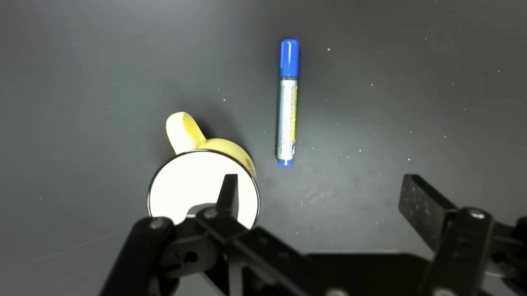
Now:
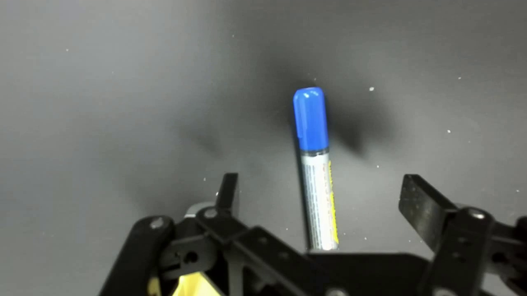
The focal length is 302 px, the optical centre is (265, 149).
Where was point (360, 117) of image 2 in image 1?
[320, 66]
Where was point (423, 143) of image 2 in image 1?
[355, 90]
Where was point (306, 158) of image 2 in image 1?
[283, 81]
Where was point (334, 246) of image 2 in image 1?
[291, 143]
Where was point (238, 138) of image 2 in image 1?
[244, 65]
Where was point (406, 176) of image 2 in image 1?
on the gripper
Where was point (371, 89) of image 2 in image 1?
[328, 49]
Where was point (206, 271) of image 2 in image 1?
on the gripper
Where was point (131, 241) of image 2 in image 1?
on the gripper
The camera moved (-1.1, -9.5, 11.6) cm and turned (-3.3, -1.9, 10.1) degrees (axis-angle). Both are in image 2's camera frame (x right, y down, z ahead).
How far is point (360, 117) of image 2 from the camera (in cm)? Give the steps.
Same point in image 1: (320, 66)
Lens distortion: small
Corrected for the turn = (320, 66) rotated by (3.3, 1.9, -10.1) degrees = (314, 37)
Shift in y = 37 - 117 = -80 px
Pixels from centre = 37 - 149 = -112 px
Depth = (focal length * move down - pixels from centre * move ahead) / shift = (302 * (-9.5) - (-112) * 11.6) / (-80) = (-2869 - (-1299.2)) / (-80) = -1569.8 / (-80) = 19.6 cm
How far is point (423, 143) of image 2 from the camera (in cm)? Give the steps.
Same point in image 1: (355, 90)
Lens distortion: small
Corrected for the turn = (355, 90) rotated by (3.3, 1.9, -10.1) degrees = (354, 55)
Shift in y = 55 - 143 = -88 px
Pixels from centre = 55 - 149 = -94 px
Depth = (focal length * move down - pixels from centre * move ahead) / shift = (302 * (-9.5) - (-94) * 11.6) / (-88) = (-2869 - (-1090.4)) / (-88) = -1778.6 / (-88) = 20.2 cm
